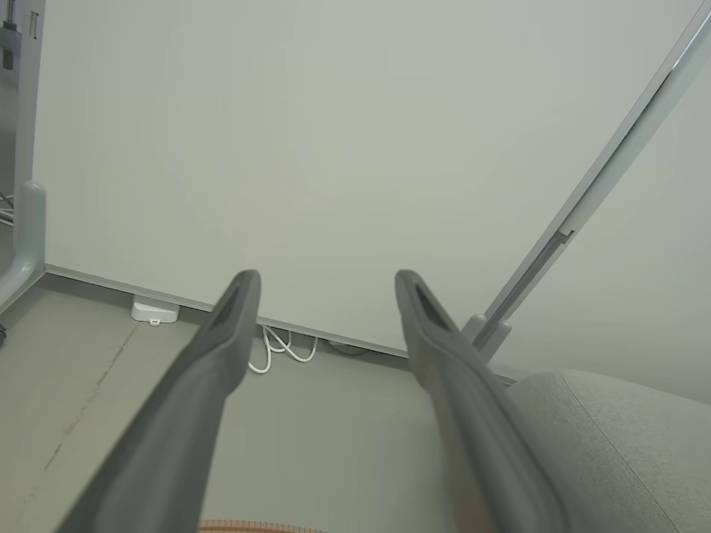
Question: Tell me the distance from the camera to the spot at (620, 274). Give it in meters.
Answer: around 0.885 meters

Question: Estimate the distance between the camera and the spot at (638, 406). Give it in meters.
Answer: around 0.560 meters

Question: How far away does the spot at (386, 486) sit from the point where this was shot (meters)?
Answer: around 0.684 meters

Question: I'd like the distance from the camera to the spot at (281, 89). Give it in meters.
Answer: around 0.576 meters

Question: please estimate depth for the spot at (118, 139)
Give it in meters.
Answer: around 0.578 meters

Question: Guess how far the spot at (322, 60) is from the lens. Give it in meters.
Answer: around 0.563 meters

Question: Work out how far the spot at (659, 194) is from the camera's viewpoint. Give it in meters.
Answer: around 0.778 meters

